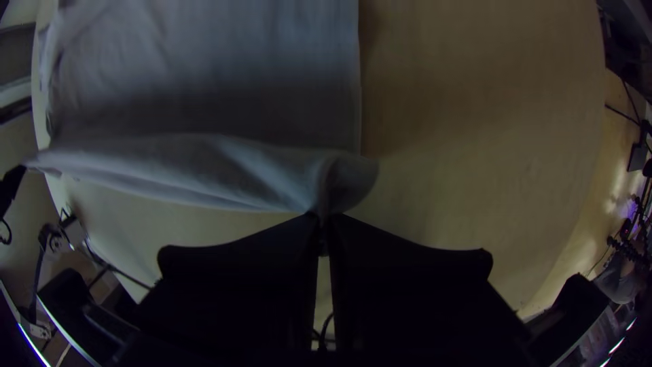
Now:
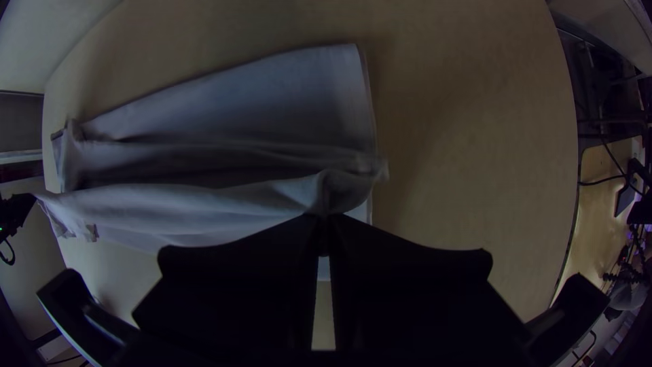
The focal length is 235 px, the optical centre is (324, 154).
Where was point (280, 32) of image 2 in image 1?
out of view
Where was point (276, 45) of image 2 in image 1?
out of view
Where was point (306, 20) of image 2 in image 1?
out of view
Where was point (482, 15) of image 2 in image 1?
out of view
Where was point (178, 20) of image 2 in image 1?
out of view
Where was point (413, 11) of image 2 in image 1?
out of view
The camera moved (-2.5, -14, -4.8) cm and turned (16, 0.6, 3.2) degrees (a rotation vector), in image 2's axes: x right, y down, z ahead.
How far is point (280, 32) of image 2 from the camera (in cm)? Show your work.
In image 1: out of view, so can't triangulate
Depth by eye: about 19.4 cm
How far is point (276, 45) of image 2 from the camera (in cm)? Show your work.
In image 1: out of view, so can't triangulate
Depth by eye: about 19.5 cm
